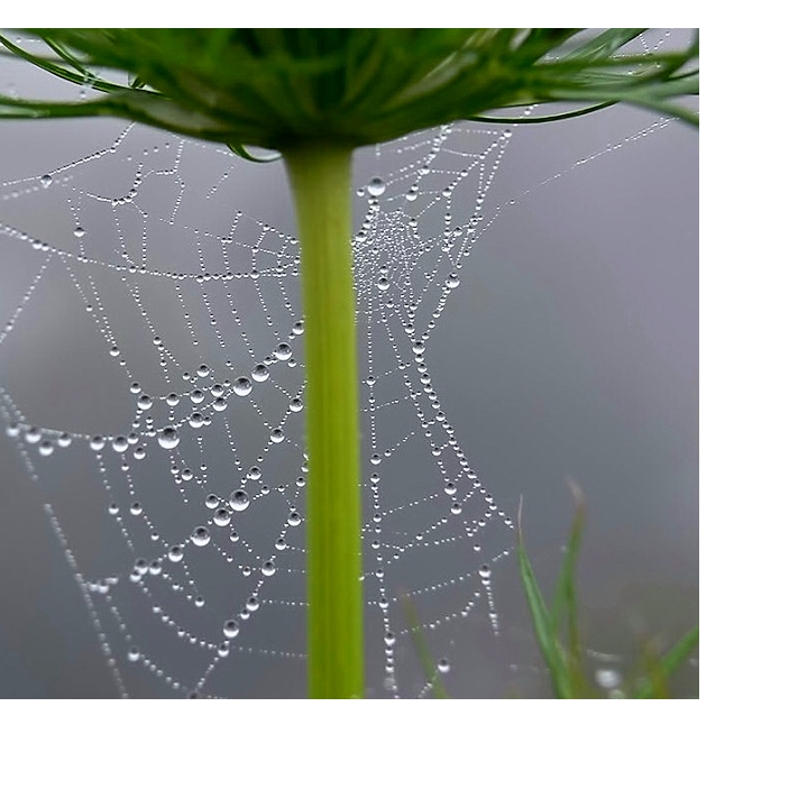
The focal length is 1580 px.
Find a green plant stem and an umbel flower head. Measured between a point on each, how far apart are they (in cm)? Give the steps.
Green plant stem: at (329, 423), depth ≈ 11.9 cm
Umbel flower head: at (301, 82), depth ≈ 11.5 cm
Offset across the image ≈ 2.5 cm
Depth offset = 11.9 - 11.5 = 0.4 cm
Straight-line distance = sqrt(offset across the image^2 + depth offset^2) = sqrt(2.5^2 + 0.4^2) = 2.5 cm
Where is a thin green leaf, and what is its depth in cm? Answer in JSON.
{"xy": [543, 621], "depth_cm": 12.9}
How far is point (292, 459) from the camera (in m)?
0.182
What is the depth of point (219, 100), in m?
0.116
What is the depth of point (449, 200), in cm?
18.9
